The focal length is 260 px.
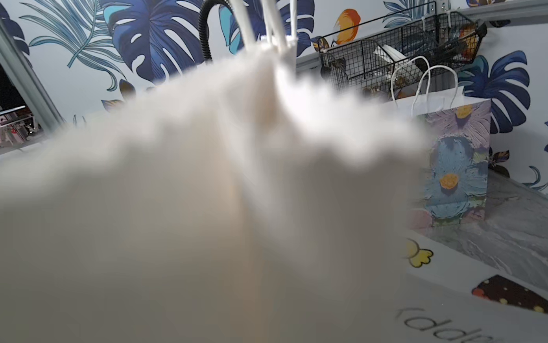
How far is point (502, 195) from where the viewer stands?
0.62 metres

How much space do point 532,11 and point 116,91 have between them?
927mm

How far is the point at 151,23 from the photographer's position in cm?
62.2

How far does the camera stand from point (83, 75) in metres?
0.64

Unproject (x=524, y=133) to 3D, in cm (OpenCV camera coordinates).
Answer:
(62.4, -8.8, 60.5)

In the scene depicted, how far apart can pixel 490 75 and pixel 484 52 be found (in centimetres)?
5.9

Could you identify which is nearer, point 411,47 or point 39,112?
point 39,112

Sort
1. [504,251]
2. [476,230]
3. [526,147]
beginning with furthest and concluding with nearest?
[526,147], [476,230], [504,251]

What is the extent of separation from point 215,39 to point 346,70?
1.147ft

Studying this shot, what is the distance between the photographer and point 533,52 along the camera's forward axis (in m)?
0.53

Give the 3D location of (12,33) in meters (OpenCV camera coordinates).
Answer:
(-0.545, -0.271, 0.591)

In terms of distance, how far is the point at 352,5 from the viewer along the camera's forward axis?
0.67 meters

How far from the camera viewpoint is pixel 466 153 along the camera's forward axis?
1.678 feet

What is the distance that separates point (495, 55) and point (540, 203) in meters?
0.35

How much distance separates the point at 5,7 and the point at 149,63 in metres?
0.27

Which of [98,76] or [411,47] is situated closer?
[98,76]

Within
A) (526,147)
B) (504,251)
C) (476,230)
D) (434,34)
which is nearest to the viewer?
(504,251)

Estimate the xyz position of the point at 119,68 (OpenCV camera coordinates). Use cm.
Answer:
(-36.1, -22.6, 64.6)

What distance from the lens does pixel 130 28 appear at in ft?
2.03

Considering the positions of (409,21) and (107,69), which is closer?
(107,69)

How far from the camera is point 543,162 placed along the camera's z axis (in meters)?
0.59

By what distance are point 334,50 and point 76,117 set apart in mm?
660

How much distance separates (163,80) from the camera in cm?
66.9
